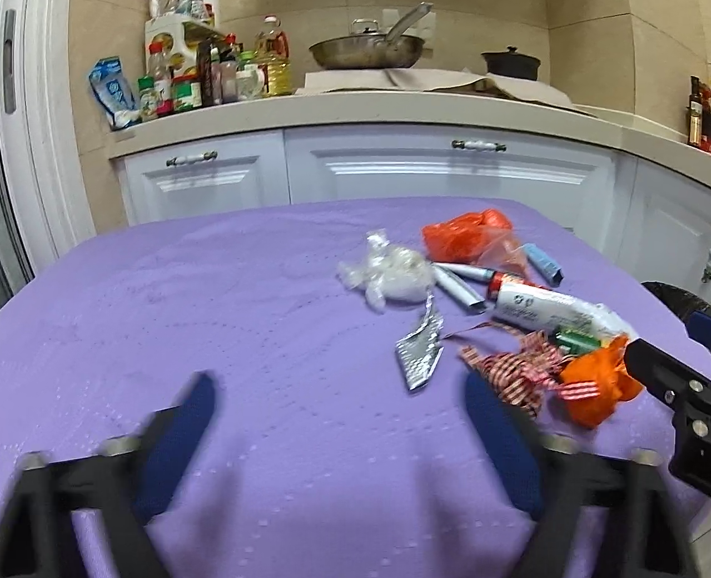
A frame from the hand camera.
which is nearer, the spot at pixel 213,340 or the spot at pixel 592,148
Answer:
spot at pixel 213,340
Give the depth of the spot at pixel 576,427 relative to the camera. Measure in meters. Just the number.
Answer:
0.156
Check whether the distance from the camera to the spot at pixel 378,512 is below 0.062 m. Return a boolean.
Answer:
False
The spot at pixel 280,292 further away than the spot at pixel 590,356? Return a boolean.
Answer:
True
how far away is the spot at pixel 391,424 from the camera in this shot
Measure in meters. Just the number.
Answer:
0.174
